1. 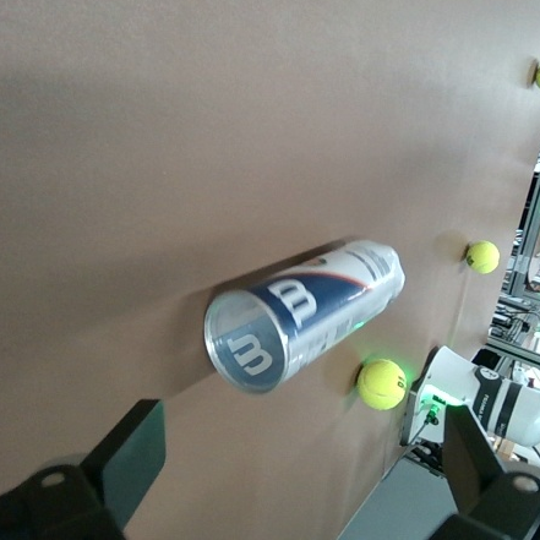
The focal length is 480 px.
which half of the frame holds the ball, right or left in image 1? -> right
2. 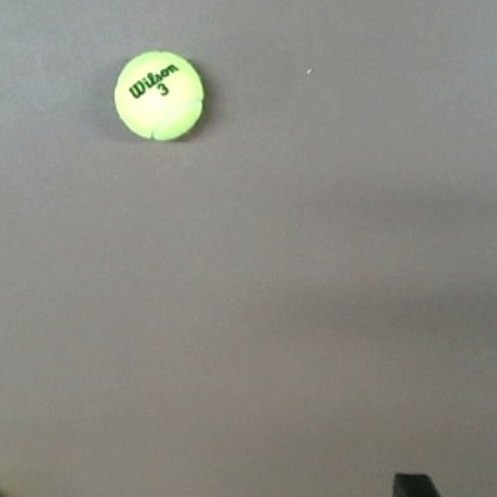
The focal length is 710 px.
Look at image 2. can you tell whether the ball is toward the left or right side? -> left
